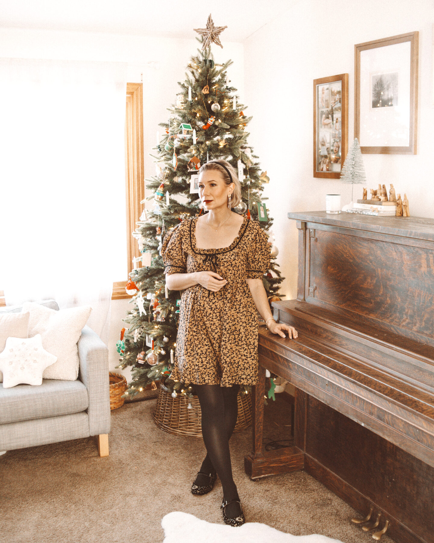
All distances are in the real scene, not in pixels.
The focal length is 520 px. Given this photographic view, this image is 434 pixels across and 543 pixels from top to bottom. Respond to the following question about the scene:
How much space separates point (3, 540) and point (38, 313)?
1332 millimetres

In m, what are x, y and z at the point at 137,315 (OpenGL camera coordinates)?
(-0.52, -0.29, -3.39)

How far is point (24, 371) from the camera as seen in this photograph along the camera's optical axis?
2883mm

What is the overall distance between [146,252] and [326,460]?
5.21ft

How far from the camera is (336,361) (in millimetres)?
1974

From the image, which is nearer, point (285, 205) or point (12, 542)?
point (12, 542)

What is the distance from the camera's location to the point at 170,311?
10.5ft

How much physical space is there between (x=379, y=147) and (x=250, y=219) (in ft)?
2.65

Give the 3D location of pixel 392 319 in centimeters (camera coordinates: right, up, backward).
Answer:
(70, -19, -208)

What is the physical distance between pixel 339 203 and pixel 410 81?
67 cm

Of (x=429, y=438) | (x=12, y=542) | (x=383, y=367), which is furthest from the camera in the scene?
(x=12, y=542)

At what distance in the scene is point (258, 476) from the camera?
2.74m

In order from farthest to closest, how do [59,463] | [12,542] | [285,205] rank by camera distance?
[285,205] → [59,463] → [12,542]

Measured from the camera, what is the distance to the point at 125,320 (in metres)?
3.44

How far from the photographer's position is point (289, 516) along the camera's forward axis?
2414mm

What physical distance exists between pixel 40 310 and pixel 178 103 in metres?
1.54

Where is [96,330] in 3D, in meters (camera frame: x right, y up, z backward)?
(-0.90, -0.44, -3.88)

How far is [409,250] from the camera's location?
1964 millimetres

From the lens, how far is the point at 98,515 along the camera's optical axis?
96.8 inches

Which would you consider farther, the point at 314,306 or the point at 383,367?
the point at 314,306

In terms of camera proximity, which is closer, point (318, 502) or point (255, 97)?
point (318, 502)

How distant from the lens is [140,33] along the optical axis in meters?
3.79

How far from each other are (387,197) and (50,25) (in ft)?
8.48
